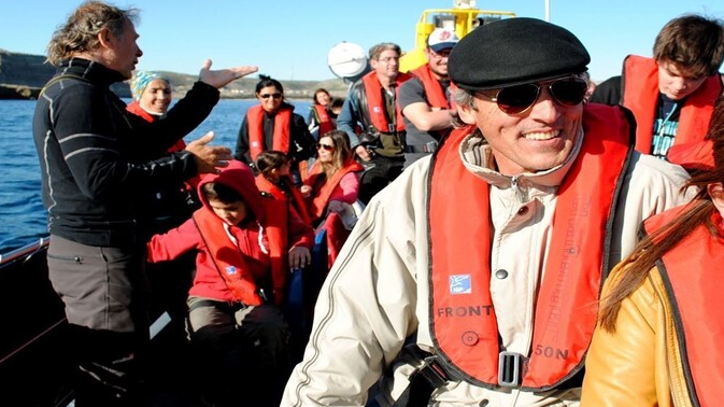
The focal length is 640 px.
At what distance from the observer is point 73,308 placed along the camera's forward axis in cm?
251

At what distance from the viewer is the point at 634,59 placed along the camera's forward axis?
2979 millimetres

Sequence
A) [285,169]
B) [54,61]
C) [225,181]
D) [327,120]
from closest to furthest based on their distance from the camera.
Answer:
[54,61], [225,181], [285,169], [327,120]

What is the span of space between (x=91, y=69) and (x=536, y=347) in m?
1.82

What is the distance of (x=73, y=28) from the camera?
8.02ft

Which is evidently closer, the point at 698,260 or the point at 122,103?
the point at 698,260

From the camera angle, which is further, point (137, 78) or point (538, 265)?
point (137, 78)

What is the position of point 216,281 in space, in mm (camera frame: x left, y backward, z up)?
(779, -3541, -422)

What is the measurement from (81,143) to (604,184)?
1763 mm

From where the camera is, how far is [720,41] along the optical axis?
2.61m

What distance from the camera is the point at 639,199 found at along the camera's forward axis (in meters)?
1.62

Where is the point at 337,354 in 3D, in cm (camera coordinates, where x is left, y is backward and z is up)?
(6, -170, -40)

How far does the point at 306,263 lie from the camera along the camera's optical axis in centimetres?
372

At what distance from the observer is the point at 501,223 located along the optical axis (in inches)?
66.9

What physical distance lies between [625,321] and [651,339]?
0.07 metres

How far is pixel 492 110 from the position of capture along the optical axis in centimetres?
168

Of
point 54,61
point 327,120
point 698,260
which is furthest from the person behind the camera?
point 327,120

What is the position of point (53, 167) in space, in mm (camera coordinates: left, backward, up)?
(1111, -2415, 130)

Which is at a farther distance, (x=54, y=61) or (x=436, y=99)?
(x=436, y=99)

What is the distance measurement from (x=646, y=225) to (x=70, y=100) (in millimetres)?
1932

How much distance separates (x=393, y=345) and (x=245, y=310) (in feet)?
6.21

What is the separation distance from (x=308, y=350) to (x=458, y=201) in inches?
22.5

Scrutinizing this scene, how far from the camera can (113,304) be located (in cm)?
250
